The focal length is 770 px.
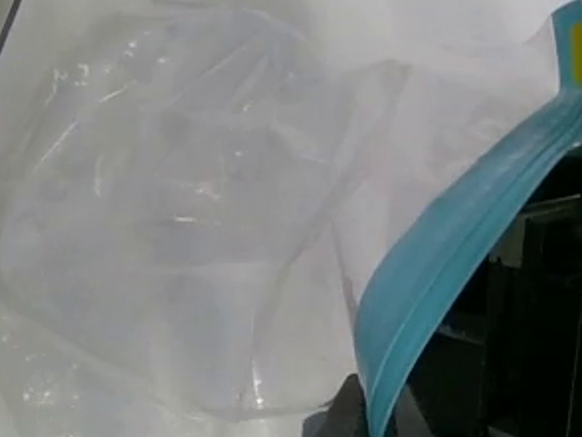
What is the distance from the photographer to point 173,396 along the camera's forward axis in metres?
0.31

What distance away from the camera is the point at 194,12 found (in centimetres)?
32.9

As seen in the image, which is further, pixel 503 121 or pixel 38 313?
pixel 503 121

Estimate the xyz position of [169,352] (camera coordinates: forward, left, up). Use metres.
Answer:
(0.310, 0.047, -0.054)

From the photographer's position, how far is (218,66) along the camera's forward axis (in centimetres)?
32.9

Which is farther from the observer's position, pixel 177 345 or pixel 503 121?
pixel 503 121

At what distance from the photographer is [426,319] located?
12.5 centimetres

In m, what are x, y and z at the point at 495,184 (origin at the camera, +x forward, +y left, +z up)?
(0.139, -0.037, 0.006)

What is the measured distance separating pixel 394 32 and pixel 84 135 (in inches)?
5.60

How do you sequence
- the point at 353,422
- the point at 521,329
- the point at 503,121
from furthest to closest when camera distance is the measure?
the point at 503,121 > the point at 521,329 > the point at 353,422

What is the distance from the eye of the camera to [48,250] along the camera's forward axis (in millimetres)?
302

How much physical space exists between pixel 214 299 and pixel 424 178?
107mm

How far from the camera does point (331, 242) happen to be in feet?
1.08

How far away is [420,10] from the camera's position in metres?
0.36

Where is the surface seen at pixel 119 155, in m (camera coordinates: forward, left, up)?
(0.314, 0.065, 0.024)

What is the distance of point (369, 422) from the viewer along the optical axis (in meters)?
0.11

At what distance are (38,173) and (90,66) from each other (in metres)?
0.05

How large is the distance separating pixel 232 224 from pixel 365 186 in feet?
0.20

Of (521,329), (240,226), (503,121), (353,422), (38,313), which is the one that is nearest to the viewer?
(353,422)

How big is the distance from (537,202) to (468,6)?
24.7cm

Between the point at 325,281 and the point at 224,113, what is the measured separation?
80 millimetres

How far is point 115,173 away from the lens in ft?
1.03

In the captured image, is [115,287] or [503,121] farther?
[503,121]
